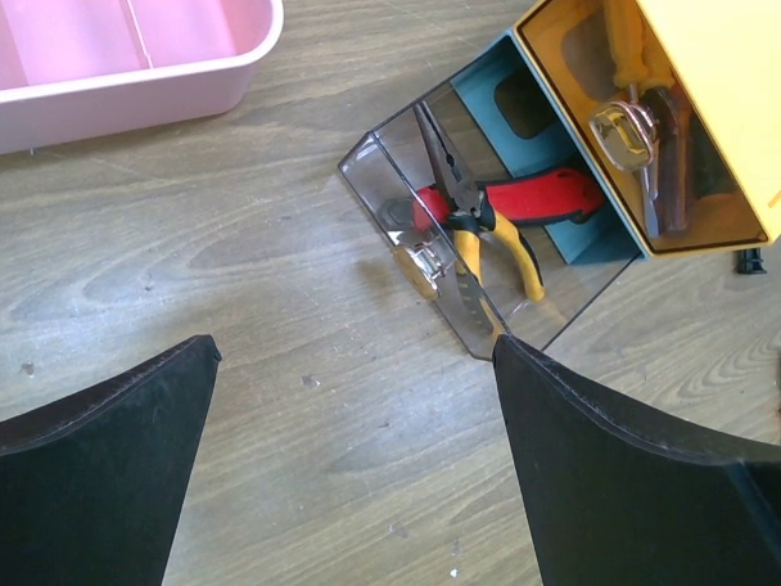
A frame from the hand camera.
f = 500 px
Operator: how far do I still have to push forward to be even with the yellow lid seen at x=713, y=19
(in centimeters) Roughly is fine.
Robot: 17
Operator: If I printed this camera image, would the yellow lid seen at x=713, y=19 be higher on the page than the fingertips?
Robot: yes
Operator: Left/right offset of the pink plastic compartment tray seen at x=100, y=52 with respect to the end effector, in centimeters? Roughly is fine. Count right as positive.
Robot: -15
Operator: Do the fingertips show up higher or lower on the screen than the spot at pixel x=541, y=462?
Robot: higher
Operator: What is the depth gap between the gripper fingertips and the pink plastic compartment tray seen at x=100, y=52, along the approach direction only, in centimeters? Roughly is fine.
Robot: 20
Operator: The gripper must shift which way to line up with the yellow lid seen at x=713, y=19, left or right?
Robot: right
